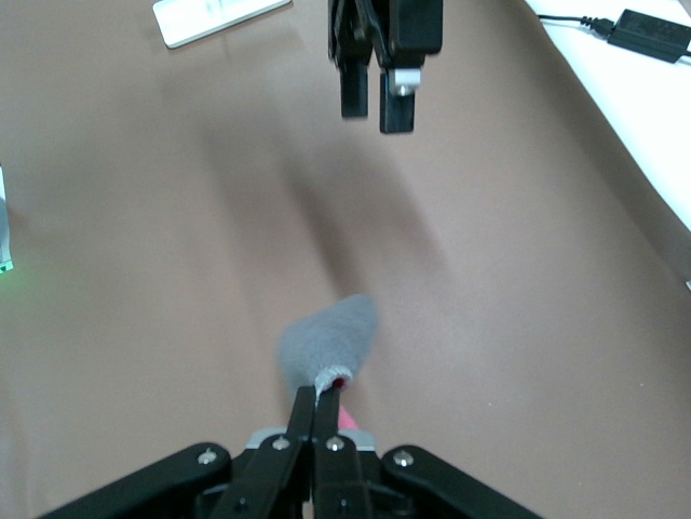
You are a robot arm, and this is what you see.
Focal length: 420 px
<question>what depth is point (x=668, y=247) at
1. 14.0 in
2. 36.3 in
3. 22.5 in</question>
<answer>3.</answer>
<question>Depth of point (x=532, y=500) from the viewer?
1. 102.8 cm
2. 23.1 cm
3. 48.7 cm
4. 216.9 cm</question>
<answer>3.</answer>
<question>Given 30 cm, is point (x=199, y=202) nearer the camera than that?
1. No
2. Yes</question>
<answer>1.</answer>
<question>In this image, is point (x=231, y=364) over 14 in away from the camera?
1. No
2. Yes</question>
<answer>2.</answer>
